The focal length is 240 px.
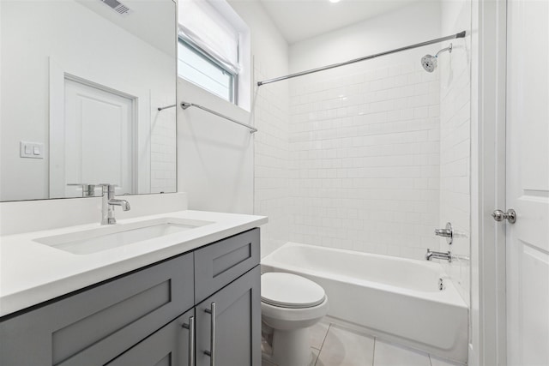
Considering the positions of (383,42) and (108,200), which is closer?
(108,200)

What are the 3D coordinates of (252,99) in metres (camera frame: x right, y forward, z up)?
(-0.19, 2.08, 0.73)

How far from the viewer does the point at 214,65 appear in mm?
1886

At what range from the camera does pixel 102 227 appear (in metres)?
0.88

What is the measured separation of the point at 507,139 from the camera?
114 cm

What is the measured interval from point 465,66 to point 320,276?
166cm

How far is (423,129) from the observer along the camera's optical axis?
212 centimetres

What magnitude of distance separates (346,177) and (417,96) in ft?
3.14

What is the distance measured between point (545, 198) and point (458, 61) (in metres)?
1.12

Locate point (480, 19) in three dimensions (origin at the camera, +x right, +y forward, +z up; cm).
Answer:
(103, 120, 82)

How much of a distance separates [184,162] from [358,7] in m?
2.13

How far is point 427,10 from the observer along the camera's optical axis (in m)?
2.10

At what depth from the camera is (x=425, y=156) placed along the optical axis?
2117 millimetres

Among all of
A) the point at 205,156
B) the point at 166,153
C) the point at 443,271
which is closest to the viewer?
the point at 166,153

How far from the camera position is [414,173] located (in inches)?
85.0

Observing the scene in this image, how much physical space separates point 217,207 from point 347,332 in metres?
1.30

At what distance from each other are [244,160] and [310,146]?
3.10 ft

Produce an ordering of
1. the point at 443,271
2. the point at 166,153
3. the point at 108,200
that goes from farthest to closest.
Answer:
1. the point at 443,271
2. the point at 166,153
3. the point at 108,200

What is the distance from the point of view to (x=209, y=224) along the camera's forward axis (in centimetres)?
98

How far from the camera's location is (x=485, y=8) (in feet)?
3.86

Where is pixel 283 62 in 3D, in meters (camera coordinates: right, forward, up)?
(0.10, 2.63, 1.34)

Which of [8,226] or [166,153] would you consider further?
[166,153]

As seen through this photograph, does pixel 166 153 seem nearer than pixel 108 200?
No
